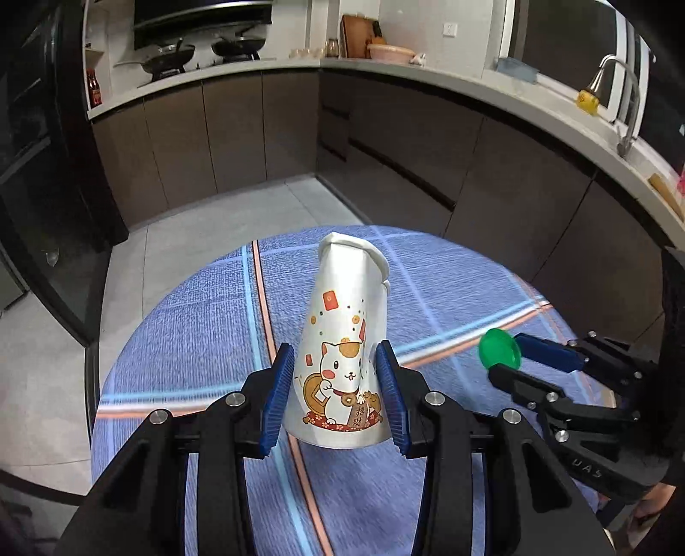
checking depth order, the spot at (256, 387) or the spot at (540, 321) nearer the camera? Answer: The spot at (256, 387).
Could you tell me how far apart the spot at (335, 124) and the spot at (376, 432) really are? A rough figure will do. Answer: 1403 millimeters.
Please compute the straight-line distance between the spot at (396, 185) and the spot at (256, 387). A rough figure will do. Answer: 1030 millimeters.
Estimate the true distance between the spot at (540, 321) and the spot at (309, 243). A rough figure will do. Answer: 306 millimeters.
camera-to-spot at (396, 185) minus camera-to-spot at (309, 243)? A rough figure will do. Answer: 667 millimeters.
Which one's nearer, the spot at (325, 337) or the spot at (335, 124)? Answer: The spot at (325, 337).
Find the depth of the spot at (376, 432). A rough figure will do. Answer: 99 millimeters.
